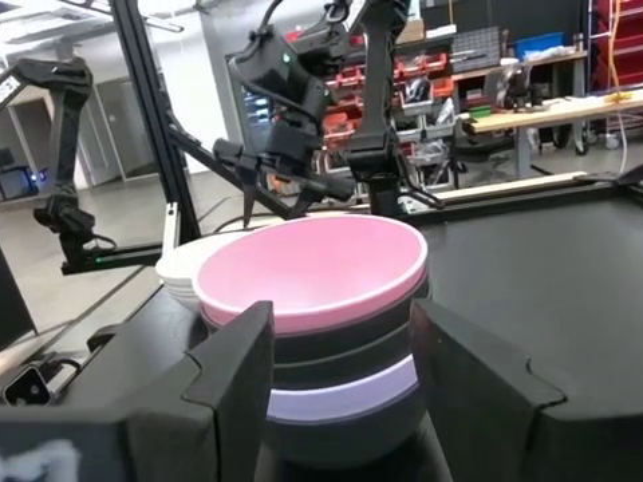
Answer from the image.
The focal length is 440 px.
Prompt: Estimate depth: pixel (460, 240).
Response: 64.1cm from the camera.

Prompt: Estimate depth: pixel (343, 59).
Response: 56.8cm from the camera.

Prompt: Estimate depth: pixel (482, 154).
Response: 299.0cm from the camera.

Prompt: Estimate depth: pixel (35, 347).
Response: 240.0cm from the camera.

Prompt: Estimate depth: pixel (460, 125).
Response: 252.9cm from the camera.

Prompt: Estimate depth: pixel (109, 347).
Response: 52.7cm from the camera.

